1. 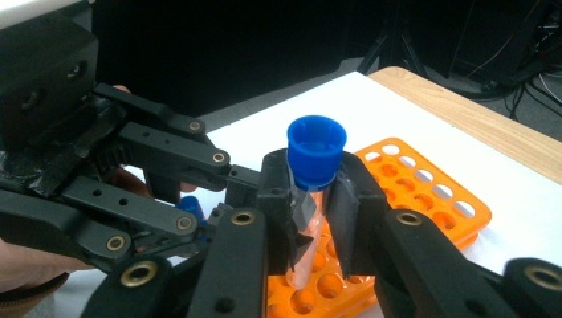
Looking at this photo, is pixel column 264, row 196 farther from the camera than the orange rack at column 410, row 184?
nope
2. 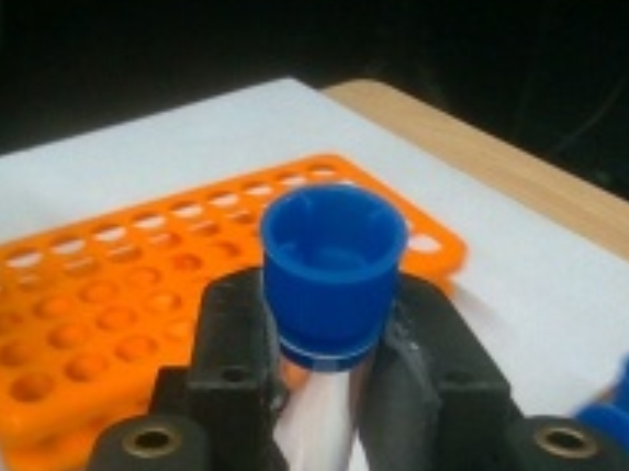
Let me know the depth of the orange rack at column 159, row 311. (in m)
It's about 0.318m away.
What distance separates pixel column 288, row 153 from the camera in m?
Looks like 0.548m.
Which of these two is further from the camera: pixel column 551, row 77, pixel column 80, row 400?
The farther one is pixel column 551, row 77.
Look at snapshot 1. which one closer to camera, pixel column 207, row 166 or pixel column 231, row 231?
Pixel column 231, row 231 is nearer.
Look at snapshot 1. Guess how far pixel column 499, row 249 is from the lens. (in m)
Looks like 0.263m.
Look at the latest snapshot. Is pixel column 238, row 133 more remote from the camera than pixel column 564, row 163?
nope
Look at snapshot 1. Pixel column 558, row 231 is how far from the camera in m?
Its depth is about 0.269m.
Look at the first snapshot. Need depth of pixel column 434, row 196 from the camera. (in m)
0.255m.
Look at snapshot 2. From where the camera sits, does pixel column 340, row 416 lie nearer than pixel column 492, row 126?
yep
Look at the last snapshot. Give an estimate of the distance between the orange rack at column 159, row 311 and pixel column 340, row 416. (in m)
About 0.246m.
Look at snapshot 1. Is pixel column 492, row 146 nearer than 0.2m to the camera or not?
nope
